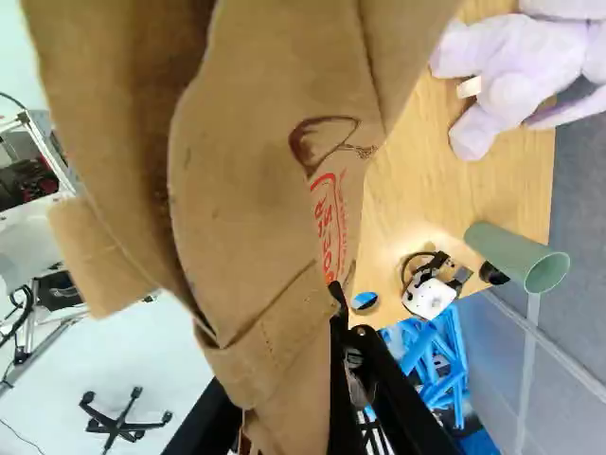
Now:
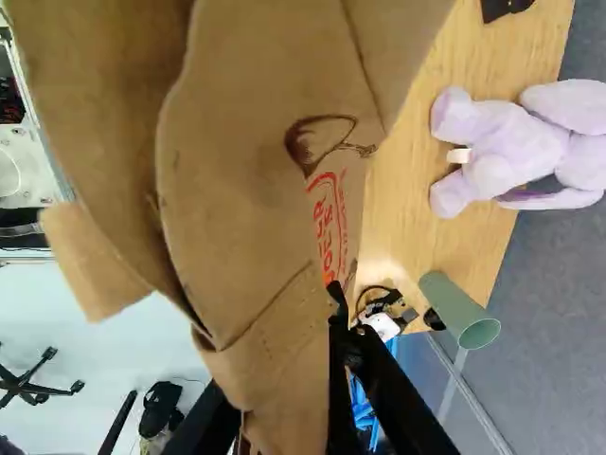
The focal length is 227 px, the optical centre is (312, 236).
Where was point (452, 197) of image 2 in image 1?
[475, 135]
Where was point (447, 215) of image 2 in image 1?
[475, 157]
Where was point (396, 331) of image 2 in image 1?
[452, 295]
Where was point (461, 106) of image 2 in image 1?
[456, 35]
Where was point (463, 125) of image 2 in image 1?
[464, 54]
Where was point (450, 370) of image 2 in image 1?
[524, 326]
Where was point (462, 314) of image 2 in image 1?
[522, 257]
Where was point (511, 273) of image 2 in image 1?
[567, 201]
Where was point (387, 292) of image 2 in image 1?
[432, 256]
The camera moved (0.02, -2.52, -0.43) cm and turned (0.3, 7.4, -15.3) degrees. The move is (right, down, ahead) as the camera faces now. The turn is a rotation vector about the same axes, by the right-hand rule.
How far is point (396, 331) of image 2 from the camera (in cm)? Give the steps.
In image 1: (452, 295)
Lens distortion: small
With the camera's turn undone = (452, 295) rotated by (-0.3, -7.4, 15.3) degrees = (396, 322)
Parallax in y = 322 - 331 = -9 px, too small to triangulate
Depth: about 59.1 cm
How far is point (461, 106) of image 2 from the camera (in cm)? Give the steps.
In image 1: (456, 35)
Lens distortion: too large to triangulate
Depth: about 36.2 cm
